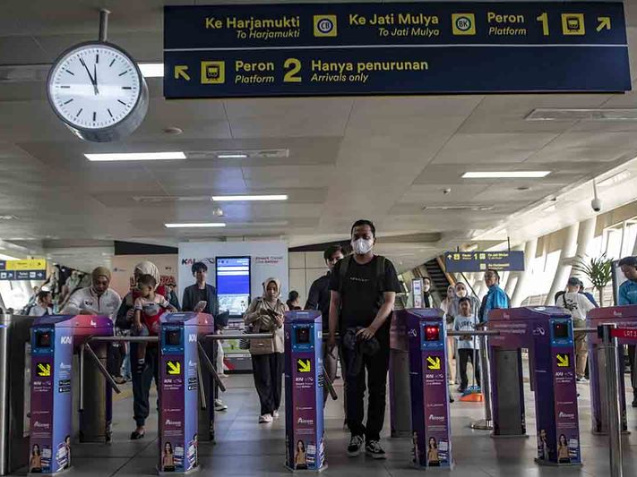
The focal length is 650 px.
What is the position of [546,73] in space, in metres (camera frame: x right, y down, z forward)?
(1.44, -1.04, 4.10)

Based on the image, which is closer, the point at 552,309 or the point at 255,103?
the point at 552,309

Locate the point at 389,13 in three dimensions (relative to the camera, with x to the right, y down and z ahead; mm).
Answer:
(450, -1432, 4129)

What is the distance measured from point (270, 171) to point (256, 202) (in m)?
2.53

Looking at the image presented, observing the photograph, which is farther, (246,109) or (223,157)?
(223,157)

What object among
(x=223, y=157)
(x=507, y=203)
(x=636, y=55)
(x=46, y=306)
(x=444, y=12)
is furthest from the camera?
(x=507, y=203)

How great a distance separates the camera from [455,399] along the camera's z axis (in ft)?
26.3

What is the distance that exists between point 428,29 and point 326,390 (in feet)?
9.10

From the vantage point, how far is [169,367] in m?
4.34

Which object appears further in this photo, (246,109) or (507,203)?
(507,203)

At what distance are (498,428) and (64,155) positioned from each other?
636cm

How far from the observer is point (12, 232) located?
51.2ft

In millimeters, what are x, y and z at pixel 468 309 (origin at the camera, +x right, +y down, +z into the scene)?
(2144, 1015, 9306)

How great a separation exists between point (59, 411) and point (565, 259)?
18486 mm

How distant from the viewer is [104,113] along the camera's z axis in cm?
422

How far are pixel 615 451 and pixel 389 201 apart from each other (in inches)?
355

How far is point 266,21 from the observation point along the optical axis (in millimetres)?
4130

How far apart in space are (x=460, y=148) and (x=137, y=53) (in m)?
4.75

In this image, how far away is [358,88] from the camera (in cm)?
400

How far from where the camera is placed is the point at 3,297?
29266 mm

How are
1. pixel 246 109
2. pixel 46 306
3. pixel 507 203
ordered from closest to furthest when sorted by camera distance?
pixel 246 109
pixel 46 306
pixel 507 203

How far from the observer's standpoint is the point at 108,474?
4.26 meters

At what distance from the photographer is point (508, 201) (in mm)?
13030
